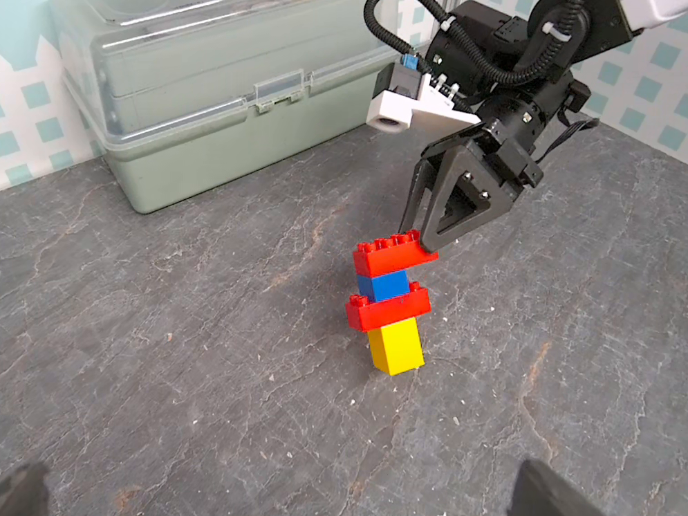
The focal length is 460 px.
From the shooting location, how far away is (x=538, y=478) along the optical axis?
102 mm

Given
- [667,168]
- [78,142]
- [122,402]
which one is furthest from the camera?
[667,168]

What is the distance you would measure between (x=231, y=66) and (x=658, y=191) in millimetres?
550

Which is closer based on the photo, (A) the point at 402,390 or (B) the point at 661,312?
(A) the point at 402,390

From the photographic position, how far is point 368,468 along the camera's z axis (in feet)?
1.269

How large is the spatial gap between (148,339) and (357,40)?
429 mm

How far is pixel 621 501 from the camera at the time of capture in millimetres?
393

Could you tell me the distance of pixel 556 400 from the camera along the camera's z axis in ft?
1.449

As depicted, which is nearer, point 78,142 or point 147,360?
point 147,360

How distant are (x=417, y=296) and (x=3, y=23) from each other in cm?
56.4

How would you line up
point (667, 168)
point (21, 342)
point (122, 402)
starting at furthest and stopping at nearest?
point (667, 168) → point (21, 342) → point (122, 402)

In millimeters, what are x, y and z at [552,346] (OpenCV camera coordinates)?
(191, 76, 479)

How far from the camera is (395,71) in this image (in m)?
0.384

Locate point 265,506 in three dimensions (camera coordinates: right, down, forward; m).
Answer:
(-0.063, 0.177, 0.360)

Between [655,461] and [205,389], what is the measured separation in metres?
0.369

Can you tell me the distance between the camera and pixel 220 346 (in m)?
0.444

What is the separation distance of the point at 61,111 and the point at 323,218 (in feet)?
1.317

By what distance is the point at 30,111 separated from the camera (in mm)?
569

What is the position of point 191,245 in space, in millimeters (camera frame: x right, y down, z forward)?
(-182, -15, 529)

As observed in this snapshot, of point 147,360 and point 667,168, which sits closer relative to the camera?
point 147,360

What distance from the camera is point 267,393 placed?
418 mm

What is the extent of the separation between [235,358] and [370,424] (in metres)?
0.135

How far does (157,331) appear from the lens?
0.450m
